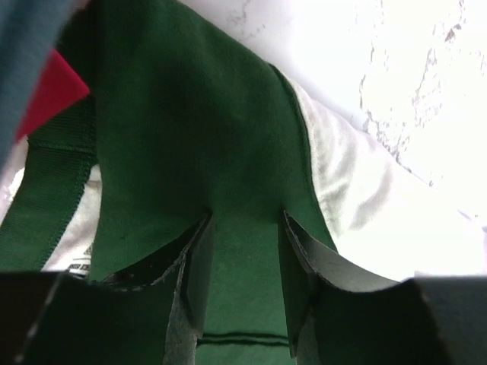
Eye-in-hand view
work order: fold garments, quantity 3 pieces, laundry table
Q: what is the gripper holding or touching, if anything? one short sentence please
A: it doesn't seem to be holding anything, though its fingers are right over the fabric and may be touching it.
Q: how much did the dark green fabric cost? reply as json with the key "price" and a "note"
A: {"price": null, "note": "can't tell from the photo"}
Q: Relative to my fingertips, how far to the side is the spot at [183, 128] in inches? Reply in plain English.
A: 1.0 inches to the left, approximately.
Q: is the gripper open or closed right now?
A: at least partly open
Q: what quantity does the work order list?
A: 3 pieces
Q: If the gripper moves 1.4 inches in the direction it points, is it still short of the spot at [183, 128], or not? True or false?
A: False.
